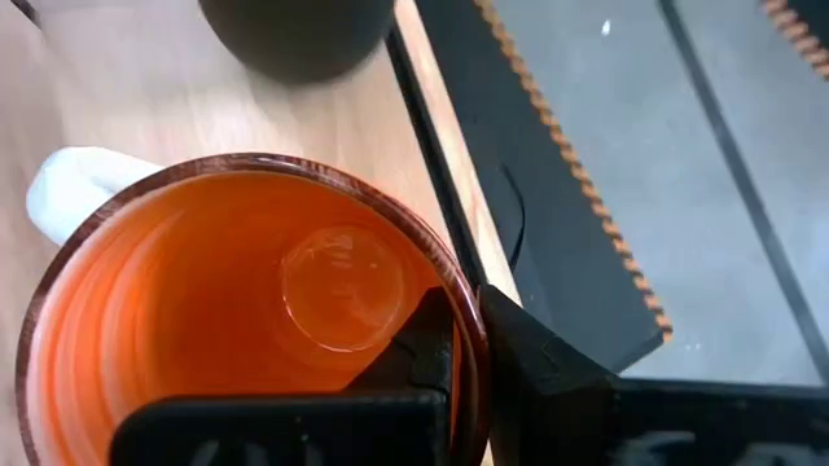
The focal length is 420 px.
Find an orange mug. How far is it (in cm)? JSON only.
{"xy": [235, 284], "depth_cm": 13.3}
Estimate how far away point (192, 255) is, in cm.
11.8
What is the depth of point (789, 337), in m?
1.33
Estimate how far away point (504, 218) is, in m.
0.73
